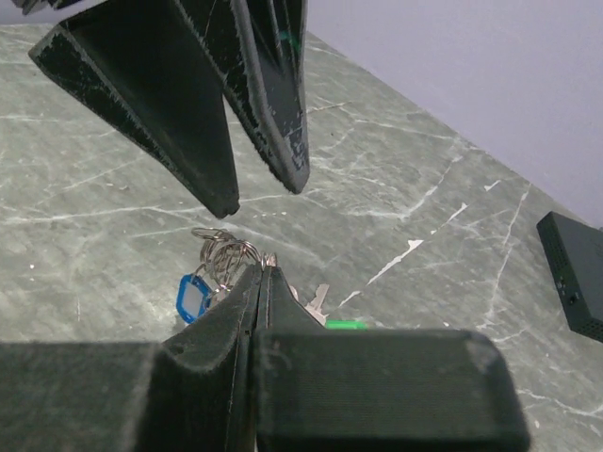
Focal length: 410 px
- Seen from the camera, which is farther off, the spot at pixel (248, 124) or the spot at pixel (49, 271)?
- the spot at pixel (49, 271)
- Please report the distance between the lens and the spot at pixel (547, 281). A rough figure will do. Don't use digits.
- four hundred forty-five millimetres
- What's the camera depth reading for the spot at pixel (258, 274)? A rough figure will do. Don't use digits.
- one hundred thirty-one millimetres
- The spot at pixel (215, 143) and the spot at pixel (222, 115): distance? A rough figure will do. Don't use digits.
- fourteen millimetres
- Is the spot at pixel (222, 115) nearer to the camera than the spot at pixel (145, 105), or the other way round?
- the spot at pixel (145, 105)
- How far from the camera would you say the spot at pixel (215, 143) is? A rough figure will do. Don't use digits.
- one hundred forty-nine millimetres
